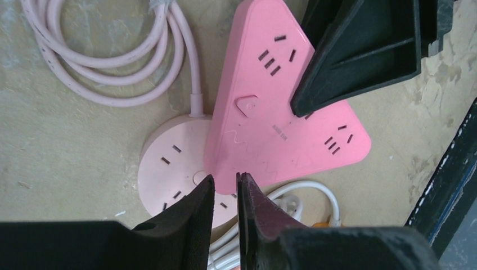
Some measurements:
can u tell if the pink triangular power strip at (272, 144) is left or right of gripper right
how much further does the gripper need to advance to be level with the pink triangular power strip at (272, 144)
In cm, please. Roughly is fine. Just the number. 3
